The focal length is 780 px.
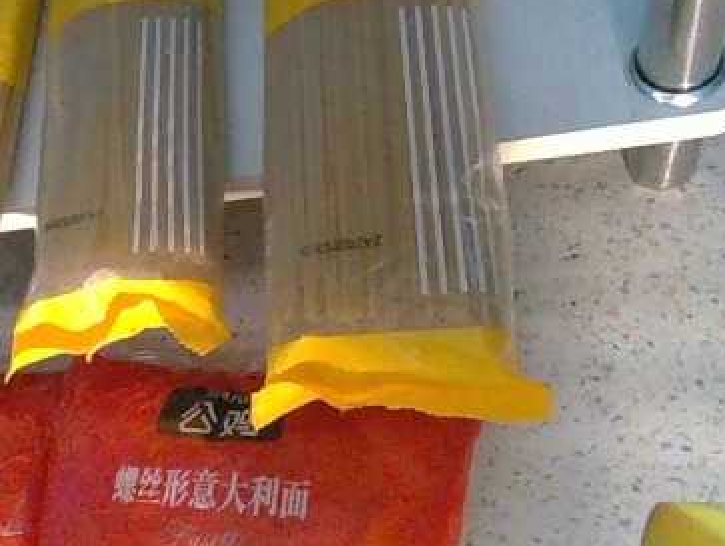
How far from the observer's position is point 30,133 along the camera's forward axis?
0.32 meters

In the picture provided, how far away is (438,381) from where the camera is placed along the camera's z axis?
0.756ft

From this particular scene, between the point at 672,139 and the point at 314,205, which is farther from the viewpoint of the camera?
the point at 672,139

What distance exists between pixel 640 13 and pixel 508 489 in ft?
0.58

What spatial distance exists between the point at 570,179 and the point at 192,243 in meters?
0.17

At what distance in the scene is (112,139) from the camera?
11.12 inches

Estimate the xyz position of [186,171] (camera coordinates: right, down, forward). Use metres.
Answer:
(-0.064, -0.037, 0.278)

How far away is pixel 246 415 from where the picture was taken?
11.25 inches

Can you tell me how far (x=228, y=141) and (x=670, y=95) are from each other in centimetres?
15.6

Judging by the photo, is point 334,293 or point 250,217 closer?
point 334,293

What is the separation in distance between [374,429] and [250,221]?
0.13 meters

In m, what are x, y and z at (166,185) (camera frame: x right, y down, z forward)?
(-0.070, -0.031, 0.273)

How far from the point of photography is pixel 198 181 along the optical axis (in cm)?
27.9

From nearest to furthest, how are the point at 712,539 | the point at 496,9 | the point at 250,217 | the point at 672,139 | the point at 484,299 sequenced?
the point at 712,539
the point at 484,299
the point at 672,139
the point at 496,9
the point at 250,217

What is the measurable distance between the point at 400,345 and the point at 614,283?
0.12m

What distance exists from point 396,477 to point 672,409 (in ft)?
0.35

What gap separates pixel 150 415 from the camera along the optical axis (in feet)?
0.96

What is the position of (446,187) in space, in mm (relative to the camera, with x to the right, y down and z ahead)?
(25, -27, 250)

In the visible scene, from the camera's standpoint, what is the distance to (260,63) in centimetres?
31.3

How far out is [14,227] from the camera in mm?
323

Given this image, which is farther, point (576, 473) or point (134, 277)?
point (576, 473)

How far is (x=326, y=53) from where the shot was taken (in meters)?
0.28

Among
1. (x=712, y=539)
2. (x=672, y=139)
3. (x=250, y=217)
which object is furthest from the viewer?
(x=250, y=217)
